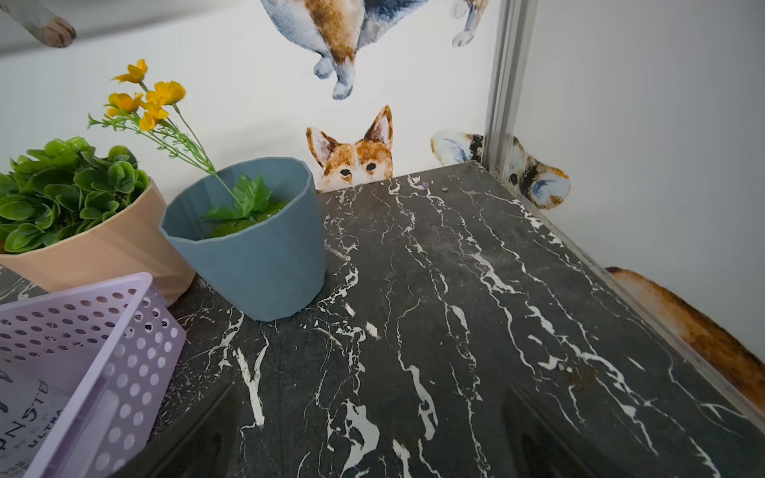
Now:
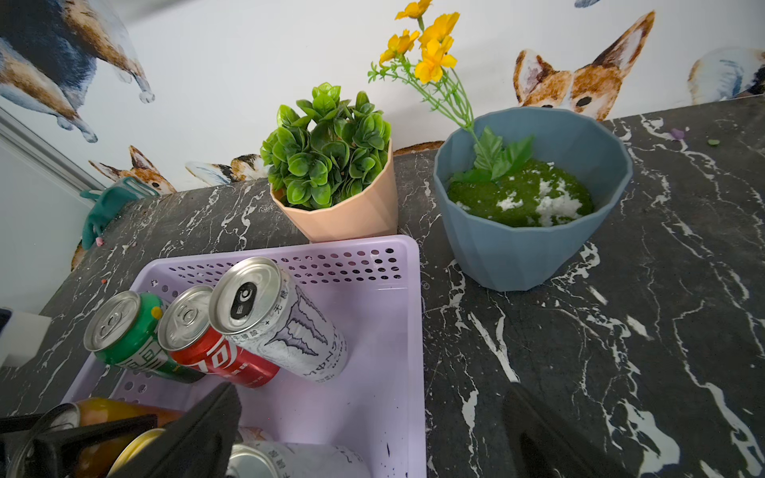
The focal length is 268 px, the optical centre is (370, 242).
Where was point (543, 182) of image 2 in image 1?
hidden
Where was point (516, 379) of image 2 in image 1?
[259, 406]
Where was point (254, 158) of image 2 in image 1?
hidden
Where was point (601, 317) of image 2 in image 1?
[347, 328]
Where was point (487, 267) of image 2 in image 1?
[226, 292]
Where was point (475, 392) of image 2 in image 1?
hidden
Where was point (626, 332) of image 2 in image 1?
[363, 337]
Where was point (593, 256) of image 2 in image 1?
[354, 278]
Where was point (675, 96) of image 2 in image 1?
[431, 162]
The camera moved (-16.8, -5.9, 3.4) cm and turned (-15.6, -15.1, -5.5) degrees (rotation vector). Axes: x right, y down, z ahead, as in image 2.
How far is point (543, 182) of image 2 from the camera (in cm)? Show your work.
Same point in image 1: hidden, so can't triangulate
Estimated depth ≈ 25.8 cm
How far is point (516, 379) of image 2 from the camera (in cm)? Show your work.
Same point in image 1: (259, 406)
Lens distortion: small, but non-square pixels can throw off triangulation
Estimated depth ≈ 23.9 cm
